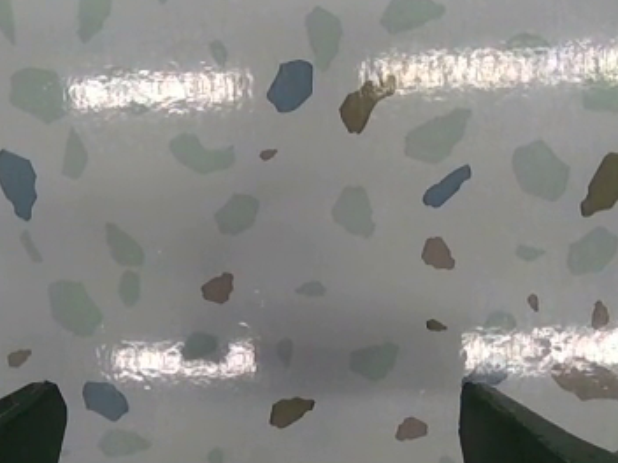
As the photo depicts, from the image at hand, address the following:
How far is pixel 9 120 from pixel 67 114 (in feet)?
0.06

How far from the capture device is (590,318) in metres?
0.20

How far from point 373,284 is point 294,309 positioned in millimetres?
25

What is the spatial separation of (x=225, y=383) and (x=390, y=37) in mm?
114

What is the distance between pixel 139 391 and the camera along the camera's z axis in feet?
0.70

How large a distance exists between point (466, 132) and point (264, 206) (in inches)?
2.46

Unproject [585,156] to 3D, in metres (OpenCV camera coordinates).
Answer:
(0.079, -0.021, 0.199)

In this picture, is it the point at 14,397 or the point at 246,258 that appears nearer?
the point at 14,397

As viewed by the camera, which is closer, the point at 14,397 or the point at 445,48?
the point at 14,397

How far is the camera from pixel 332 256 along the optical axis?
0.676ft

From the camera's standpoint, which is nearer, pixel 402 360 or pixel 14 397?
pixel 14 397

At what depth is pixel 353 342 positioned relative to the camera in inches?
8.21

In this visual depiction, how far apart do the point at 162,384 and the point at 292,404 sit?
4.2cm

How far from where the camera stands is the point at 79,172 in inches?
8.19

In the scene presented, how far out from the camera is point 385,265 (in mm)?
205

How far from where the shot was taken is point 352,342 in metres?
0.21

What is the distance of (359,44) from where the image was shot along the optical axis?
0.655ft

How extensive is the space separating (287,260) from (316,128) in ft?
0.13

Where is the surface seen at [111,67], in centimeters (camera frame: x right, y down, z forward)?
(-5.8, -4.8, 20.4)

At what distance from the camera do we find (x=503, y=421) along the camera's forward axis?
11.7 cm

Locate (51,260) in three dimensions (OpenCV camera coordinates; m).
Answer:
(-0.080, 0.009, 0.212)
